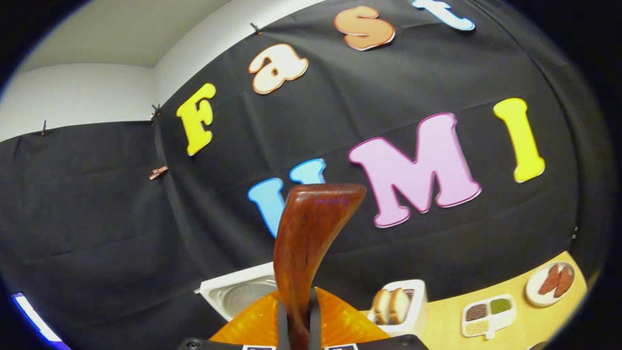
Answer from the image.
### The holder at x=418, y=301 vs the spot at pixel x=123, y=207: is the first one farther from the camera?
nope

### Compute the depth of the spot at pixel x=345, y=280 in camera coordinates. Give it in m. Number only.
0.711

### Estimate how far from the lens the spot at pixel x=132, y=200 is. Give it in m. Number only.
0.843

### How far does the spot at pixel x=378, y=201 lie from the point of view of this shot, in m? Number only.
0.656

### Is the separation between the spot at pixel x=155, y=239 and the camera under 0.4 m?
nope

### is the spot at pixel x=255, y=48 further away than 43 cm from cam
yep

